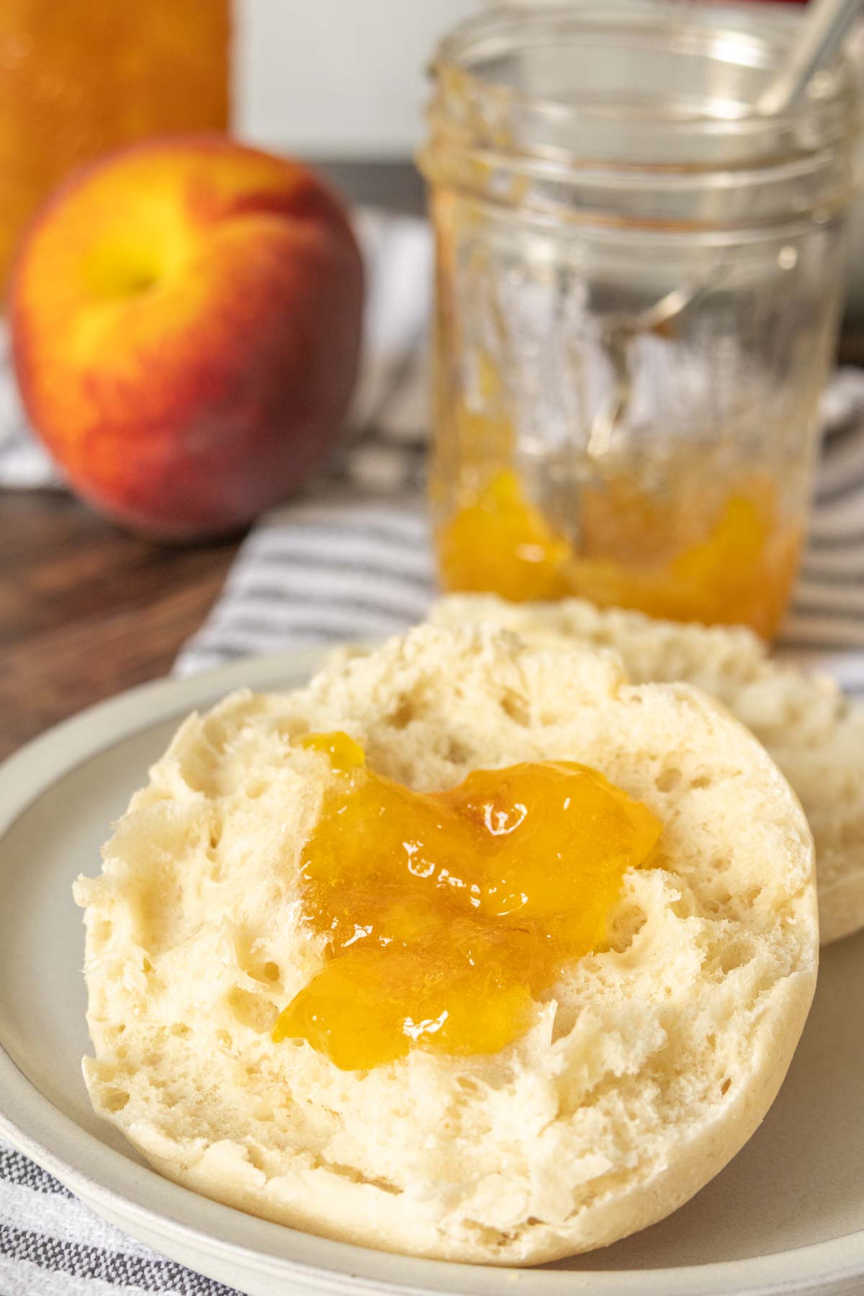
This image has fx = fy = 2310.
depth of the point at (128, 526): 0.462 metres
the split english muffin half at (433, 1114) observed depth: 0.250 metres
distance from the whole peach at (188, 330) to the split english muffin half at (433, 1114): 0.212 metres
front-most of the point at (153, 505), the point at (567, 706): The point at (567, 706)
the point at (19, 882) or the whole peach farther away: The whole peach
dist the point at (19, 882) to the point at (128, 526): 0.167 metres
